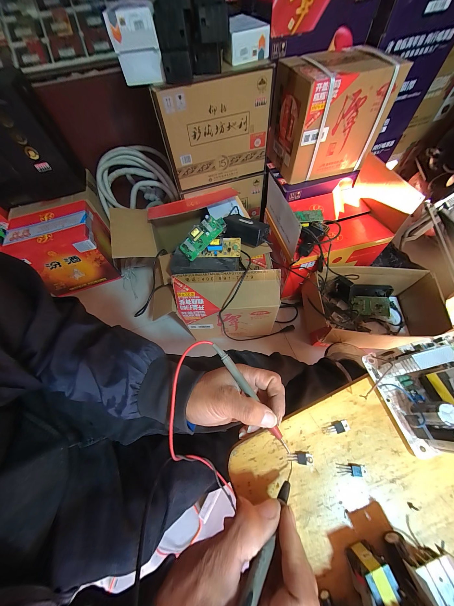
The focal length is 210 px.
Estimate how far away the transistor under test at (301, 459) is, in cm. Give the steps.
Endpoints: (287, 456), (313, 460)
Actual size ≈ 2.9 cm
Size in pixels = √((313 - 287)² + (460 - 456)²) = 26 px
Distance = focal length · actual size / size in pixels = 210 · 2.9 / 26 = 23.4 cm
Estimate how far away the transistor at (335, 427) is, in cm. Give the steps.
Endpoints: (322, 432), (348, 424)
Actual size ≈ 3.1 cm
Size in pixels = √((348 - 322)² + (432 - 424)²) = 27 px
Distance = focal length · actual size / size in pixels = 210 · 3.1 / 27 = 24.1 cm
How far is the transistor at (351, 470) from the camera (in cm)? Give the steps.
Endpoints: (335, 467), (366, 472)
Actual size ≈ 3.3 cm
Size in pixels = √((366 - 335)² + (472 - 467)²) = 31 px
Distance = focal length · actual size / size in pixels = 210 · 3.3 / 31 = 22.4 cm
